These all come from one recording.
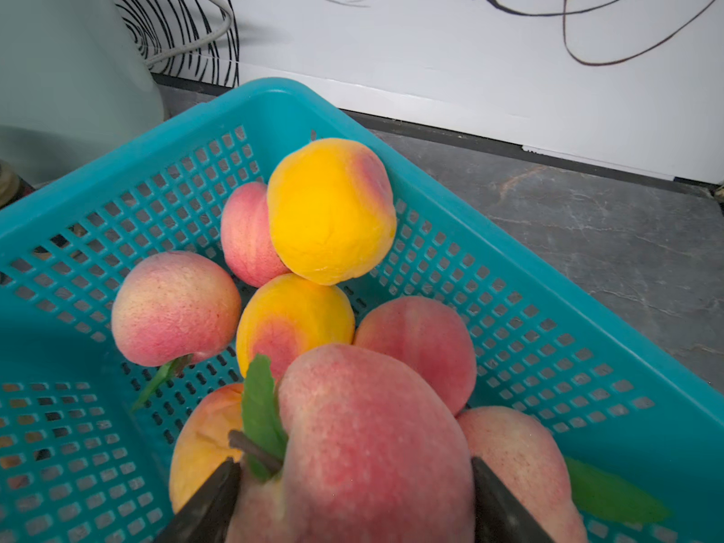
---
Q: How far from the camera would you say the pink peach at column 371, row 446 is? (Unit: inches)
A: Roughly 2.8 inches from the viewpoint.
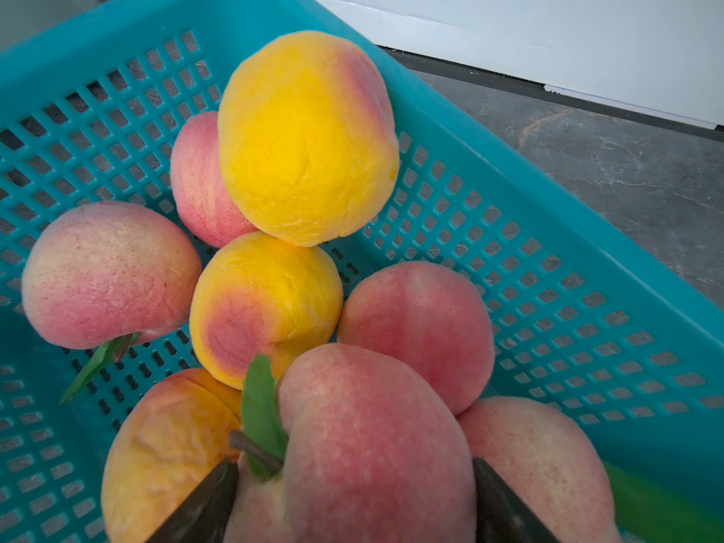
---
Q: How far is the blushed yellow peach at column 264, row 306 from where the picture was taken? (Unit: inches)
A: It's roughly 5.0 inches from the lens.
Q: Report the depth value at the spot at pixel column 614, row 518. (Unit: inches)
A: It's about 4.7 inches away.
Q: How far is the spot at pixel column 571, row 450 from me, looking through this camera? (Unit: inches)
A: Roughly 4.8 inches from the viewpoint.
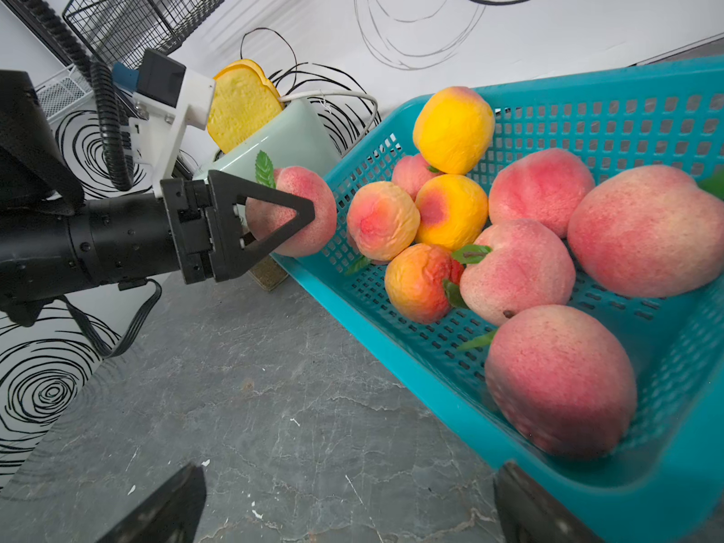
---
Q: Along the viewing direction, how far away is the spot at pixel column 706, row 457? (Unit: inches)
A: The camera is 3.8 inches from the spot at pixel column 706, row 457.
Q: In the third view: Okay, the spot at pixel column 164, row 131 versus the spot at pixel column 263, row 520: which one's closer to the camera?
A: The spot at pixel column 164, row 131, by the look of it.
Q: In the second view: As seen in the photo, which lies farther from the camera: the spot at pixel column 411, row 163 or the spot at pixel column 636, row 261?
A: The spot at pixel column 411, row 163 is the more distant one.
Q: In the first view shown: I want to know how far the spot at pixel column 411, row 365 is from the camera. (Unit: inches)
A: Roughly 6.7 inches from the viewpoint.
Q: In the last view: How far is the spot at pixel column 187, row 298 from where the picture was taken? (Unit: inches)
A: I'd estimate 23.9 inches.
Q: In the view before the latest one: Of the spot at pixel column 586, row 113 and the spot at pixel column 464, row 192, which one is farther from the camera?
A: My answer is the spot at pixel column 586, row 113.
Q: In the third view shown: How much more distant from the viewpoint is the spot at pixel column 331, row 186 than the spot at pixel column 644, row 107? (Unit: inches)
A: The spot at pixel column 331, row 186 is farther by 5.8 inches.
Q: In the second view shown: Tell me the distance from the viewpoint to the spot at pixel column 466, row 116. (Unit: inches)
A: That's 5.3 inches.
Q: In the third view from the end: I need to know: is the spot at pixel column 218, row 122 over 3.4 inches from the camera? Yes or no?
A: Yes
